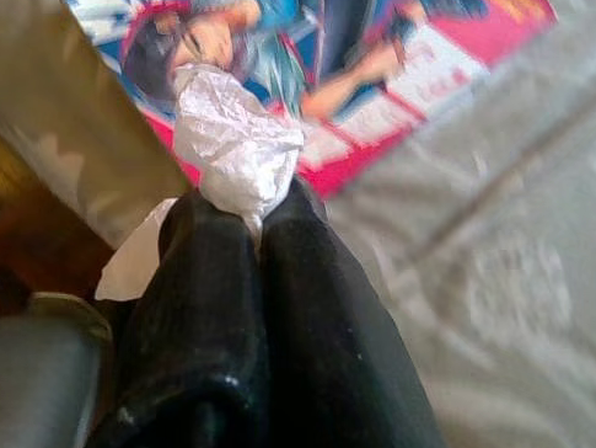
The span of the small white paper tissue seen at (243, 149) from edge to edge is 2.4 centimeters.
